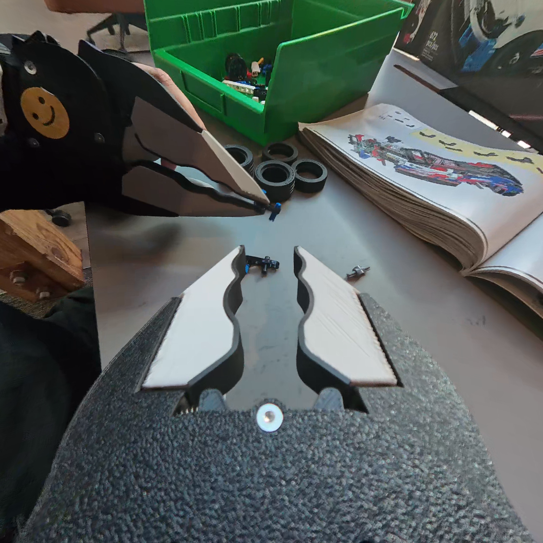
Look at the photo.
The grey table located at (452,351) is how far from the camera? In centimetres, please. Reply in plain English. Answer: The grey table located at (452,351) sits 17.5 centimetres from the camera.
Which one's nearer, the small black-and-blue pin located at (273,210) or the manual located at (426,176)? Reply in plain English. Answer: Depth-wise, of the small black-and-blue pin located at (273,210) and the manual located at (426,176), the nearer is the small black-and-blue pin.
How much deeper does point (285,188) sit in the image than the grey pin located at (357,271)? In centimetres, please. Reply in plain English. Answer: The range offset of point (285,188) beyond the grey pin located at (357,271) is 3.1 centimetres.
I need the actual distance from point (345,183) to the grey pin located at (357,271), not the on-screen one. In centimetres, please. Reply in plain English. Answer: The estimated distance from the grey pin located at (357,271) to point (345,183) is 12.7 centimetres.
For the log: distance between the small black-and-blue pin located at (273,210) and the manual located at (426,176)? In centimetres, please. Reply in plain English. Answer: The direct distance between the small black-and-blue pin located at (273,210) and the manual located at (426,176) works out to 18.1 centimetres.
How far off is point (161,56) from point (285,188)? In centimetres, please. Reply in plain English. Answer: distance from point (285,188) to point (161,56) is roughly 25.1 centimetres
